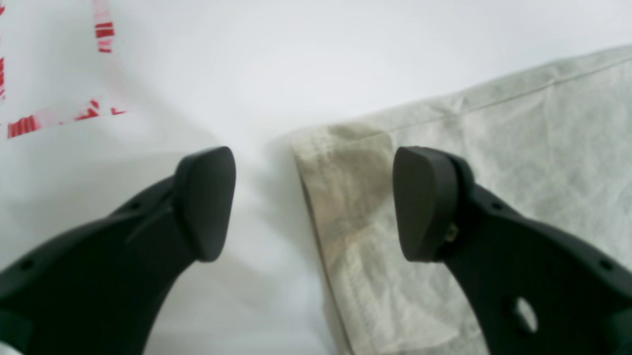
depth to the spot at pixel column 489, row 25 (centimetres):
11.7
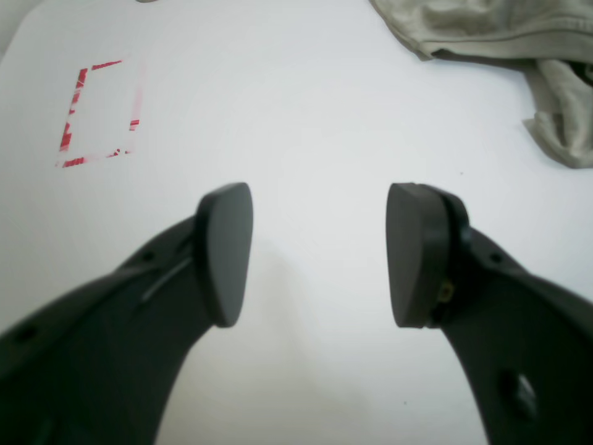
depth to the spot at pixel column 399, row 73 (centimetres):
30.5
